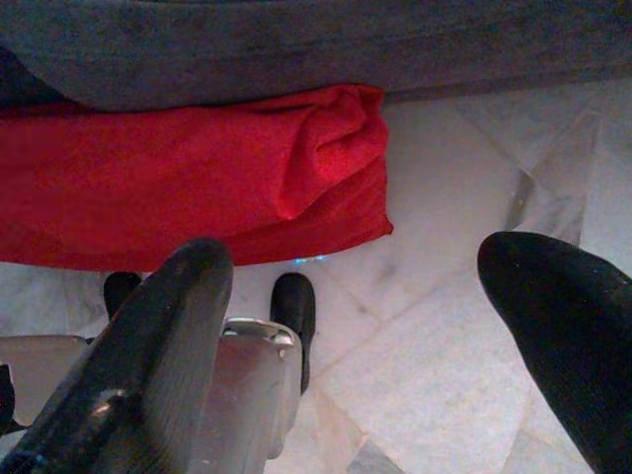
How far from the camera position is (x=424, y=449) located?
0.601 metres

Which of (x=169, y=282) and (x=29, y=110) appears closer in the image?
(x=169, y=282)

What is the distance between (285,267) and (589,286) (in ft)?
1.901

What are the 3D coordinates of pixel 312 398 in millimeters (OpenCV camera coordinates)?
(-6, 259, 619)

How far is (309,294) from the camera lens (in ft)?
2.014

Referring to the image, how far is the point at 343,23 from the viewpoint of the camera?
25.7 cm

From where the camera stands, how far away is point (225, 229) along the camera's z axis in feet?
1.309

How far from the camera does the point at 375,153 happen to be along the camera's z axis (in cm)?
34.4

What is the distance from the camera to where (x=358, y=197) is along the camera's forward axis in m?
0.417

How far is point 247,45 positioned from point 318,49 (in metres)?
0.049

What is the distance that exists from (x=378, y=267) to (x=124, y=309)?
0.566 m

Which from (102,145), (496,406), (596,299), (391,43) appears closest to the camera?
(596,299)

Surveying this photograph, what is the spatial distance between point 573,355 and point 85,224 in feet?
1.450

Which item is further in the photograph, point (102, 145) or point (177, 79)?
point (102, 145)

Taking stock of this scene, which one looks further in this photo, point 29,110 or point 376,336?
point 376,336

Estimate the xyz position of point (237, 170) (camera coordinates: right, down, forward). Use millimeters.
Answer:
(-68, -53, 342)

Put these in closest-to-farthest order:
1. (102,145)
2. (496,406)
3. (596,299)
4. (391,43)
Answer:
(596,299), (391,43), (102,145), (496,406)

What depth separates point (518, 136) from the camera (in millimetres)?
615

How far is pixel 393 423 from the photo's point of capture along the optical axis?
1.987 ft

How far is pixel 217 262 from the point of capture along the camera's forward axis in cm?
9.1

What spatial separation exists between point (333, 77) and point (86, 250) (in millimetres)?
334

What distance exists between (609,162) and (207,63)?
61.9 cm

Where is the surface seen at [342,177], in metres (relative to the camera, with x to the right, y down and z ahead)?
(0.021, -0.045, 0.329)
